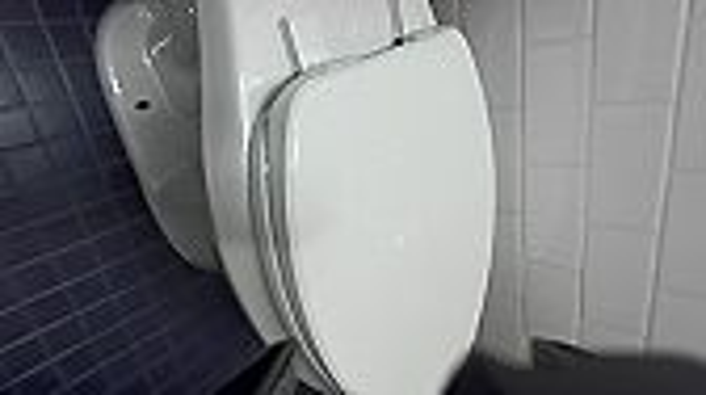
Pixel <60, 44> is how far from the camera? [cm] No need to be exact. 54 cm
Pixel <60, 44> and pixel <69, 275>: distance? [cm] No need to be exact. 34 cm
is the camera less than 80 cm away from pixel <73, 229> Yep
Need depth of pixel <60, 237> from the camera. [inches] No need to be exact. 22 in
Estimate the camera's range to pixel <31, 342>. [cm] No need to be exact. 54 cm
